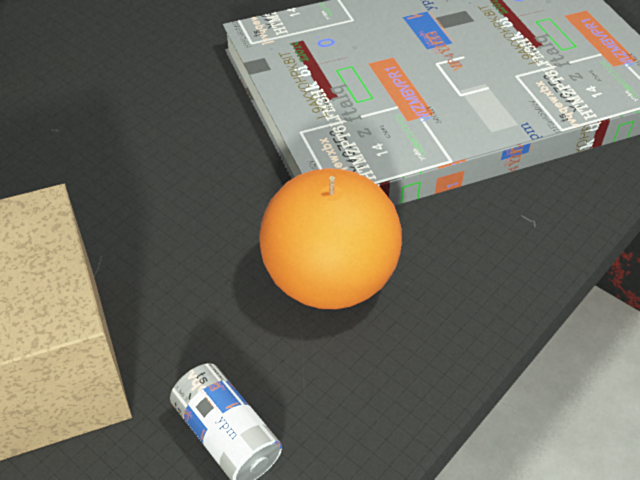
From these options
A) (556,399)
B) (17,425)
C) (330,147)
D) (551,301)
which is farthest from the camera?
(556,399)

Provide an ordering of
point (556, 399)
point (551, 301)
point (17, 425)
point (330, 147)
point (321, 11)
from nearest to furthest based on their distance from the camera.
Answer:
point (17, 425) < point (551, 301) < point (330, 147) < point (321, 11) < point (556, 399)

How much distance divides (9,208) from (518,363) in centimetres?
25.1

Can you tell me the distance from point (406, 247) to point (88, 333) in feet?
0.61

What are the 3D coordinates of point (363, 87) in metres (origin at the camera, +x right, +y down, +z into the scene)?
(0.026, -0.092, 0.516)

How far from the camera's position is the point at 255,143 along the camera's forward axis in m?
0.52

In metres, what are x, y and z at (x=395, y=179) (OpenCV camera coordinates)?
(0.041, -0.033, 0.467)

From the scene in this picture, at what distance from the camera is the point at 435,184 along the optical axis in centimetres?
48.2

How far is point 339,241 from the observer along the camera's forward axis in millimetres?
389

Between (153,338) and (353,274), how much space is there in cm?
10.7

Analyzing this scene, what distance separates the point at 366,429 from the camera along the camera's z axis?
0.39 m

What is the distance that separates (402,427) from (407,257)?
0.332 feet

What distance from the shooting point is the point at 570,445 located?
42.39 inches

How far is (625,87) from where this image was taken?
1.699ft

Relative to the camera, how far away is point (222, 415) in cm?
36.7

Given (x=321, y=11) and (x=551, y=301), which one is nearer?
(x=551, y=301)

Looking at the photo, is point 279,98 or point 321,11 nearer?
point 279,98

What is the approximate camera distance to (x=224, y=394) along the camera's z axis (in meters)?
0.37

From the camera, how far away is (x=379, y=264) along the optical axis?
1.313 ft

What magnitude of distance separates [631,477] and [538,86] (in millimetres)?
702

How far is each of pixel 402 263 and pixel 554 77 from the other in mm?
165

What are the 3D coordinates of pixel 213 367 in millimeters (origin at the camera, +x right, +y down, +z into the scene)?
(-48, 58, 387)

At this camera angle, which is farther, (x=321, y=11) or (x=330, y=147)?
(x=321, y=11)
